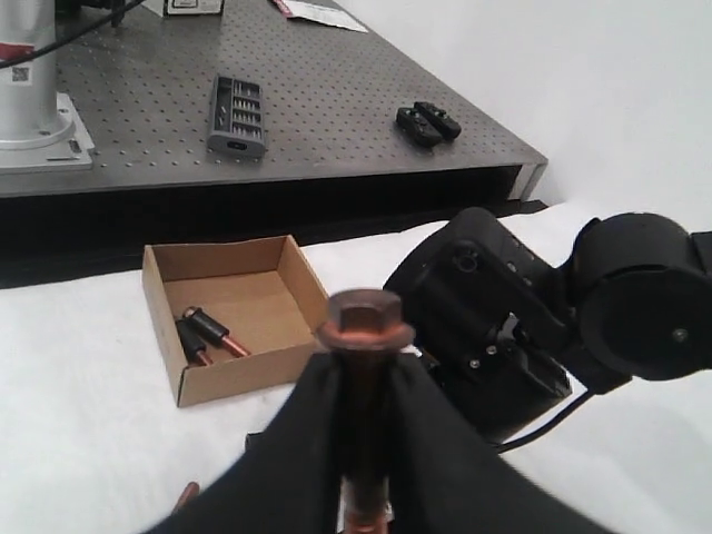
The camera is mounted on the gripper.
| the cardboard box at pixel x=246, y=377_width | 15.7 centimetres. |
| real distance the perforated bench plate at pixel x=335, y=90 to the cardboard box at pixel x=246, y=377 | 63.4 centimetres. |
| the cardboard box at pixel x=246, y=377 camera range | 46.0 centimetres. |
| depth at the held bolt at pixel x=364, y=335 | 10.7 centimetres. |
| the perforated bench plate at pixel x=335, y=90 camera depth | 96.5 centimetres. |
